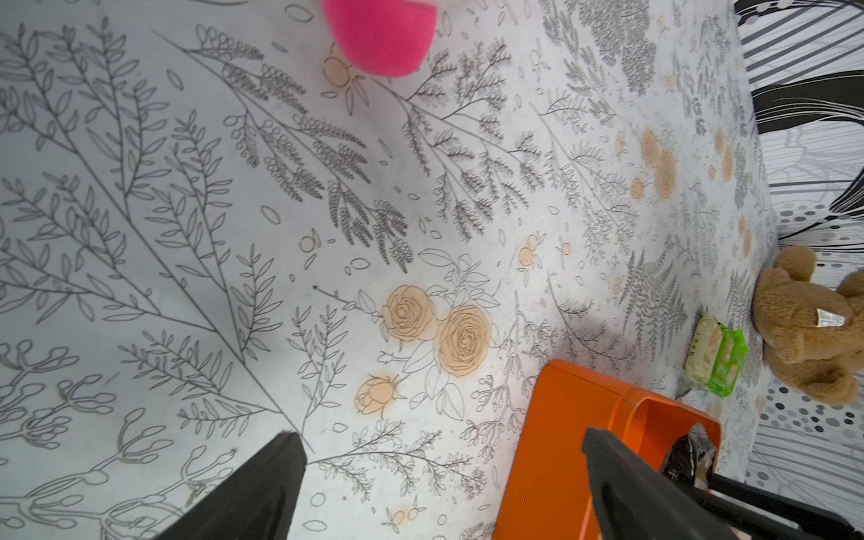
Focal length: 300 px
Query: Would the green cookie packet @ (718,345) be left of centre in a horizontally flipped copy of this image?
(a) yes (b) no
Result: (a)
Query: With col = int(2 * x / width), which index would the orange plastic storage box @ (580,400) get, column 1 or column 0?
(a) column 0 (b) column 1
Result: (b)
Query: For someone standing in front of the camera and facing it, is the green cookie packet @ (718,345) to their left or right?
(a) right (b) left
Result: (b)
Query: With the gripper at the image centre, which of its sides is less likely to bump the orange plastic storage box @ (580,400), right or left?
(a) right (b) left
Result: (b)
